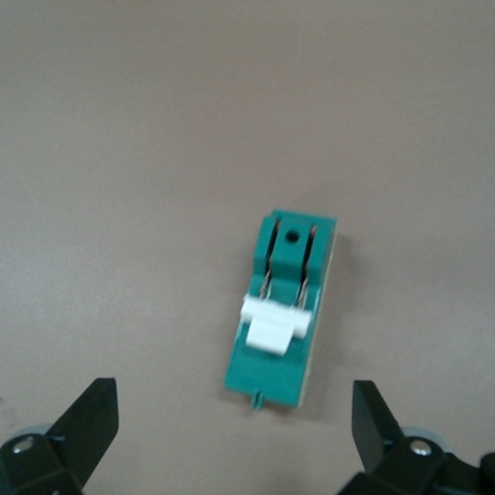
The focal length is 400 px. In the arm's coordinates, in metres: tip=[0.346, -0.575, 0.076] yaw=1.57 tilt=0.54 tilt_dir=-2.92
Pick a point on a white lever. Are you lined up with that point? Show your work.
White lever: pixel (275, 325)
Where the gripper would land: (262, 414)
Offset right in the picture ≈ 0.014 m
Offset up in the picture ≈ 0.043 m
Picture right, in the arm's axes = (cos(yaw), sin(yaw)) = (cos(1.57), sin(1.57)) = (0.001, 1.000)
Picture up, in the arm's axes = (-sin(yaw), cos(yaw)) = (-1.000, 0.001)
Move = offset right × picture right + offset up × picture up = 0.014 × (0.001, 1.000) + 0.043 × (-1.000, 0.001) = (-0.043, 0.014) m
Target = tip + move = (0.346, -0.575) + (-0.043, 0.014) = (0.303, -0.561) m
Distance to move = √((-0.043)² + 0.014²) = 0.045 m
Lined up (within 0.02 m)? 0.045 ≥ 0.02, so no
